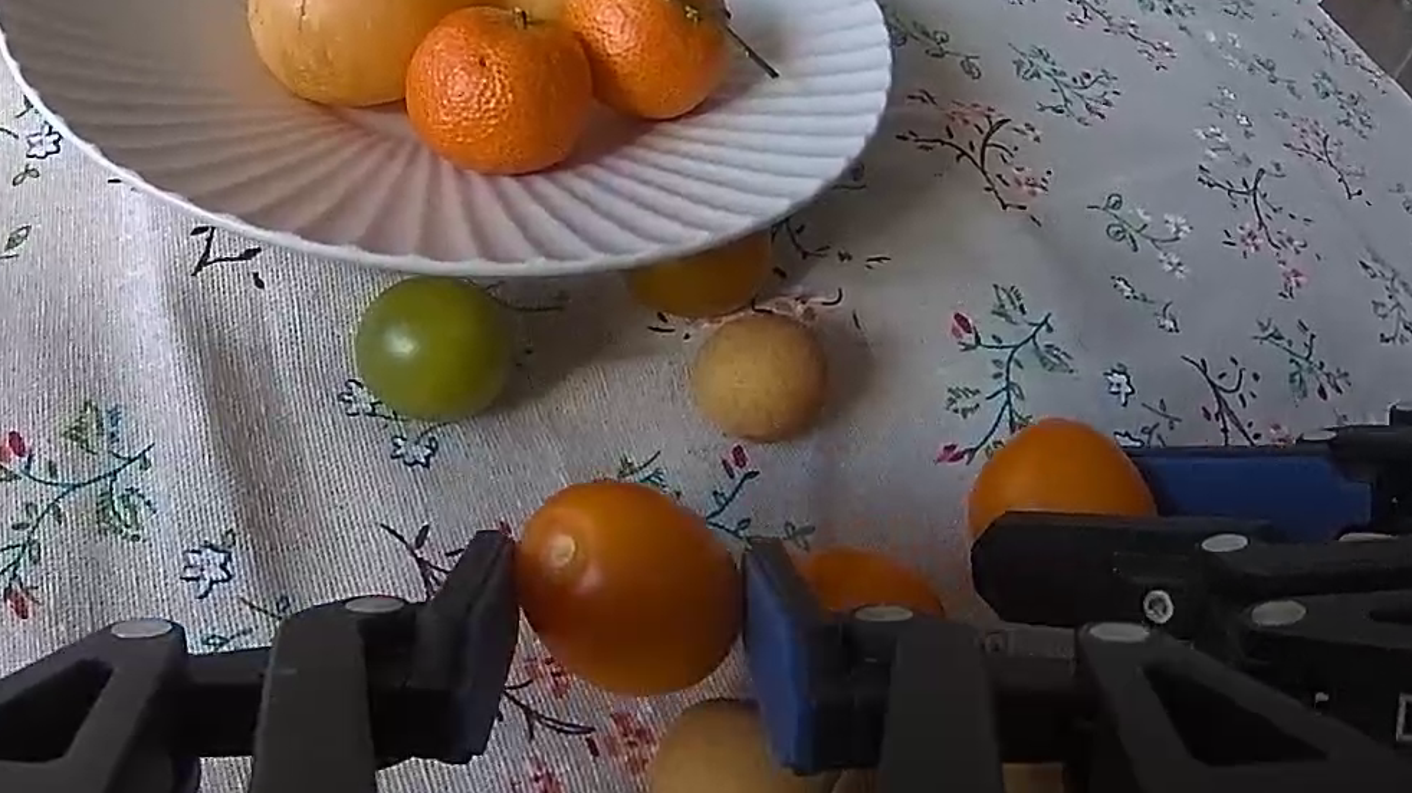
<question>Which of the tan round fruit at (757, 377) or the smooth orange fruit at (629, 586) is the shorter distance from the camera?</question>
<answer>That's the smooth orange fruit.</answer>
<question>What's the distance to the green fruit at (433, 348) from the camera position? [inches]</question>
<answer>Its depth is about 6.9 in.</answer>
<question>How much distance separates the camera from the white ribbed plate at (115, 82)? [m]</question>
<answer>The depth is 0.185 m.</answer>
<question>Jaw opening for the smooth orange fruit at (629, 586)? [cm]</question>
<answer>3.1 cm, roughly.</answer>
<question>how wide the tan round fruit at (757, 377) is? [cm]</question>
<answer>My estimate is 2.6 cm.</answer>
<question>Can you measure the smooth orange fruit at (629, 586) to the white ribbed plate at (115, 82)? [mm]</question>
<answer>About 136 mm, straight-line.</answer>
